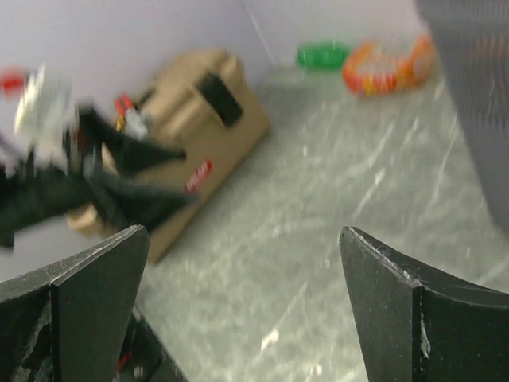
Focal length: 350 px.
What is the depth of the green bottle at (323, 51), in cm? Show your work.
True size ≈ 6.5 cm
Endpoints: (322, 69), (324, 41)
Apparent size = √((324 - 322)² + (69 - 41)²) = 28 px
Distance = focal length × true size / apparent size = 350 × 6.5 / 28 = 81.2 cm
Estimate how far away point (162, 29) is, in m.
0.809
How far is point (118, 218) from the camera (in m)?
0.320
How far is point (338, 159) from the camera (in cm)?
62.2
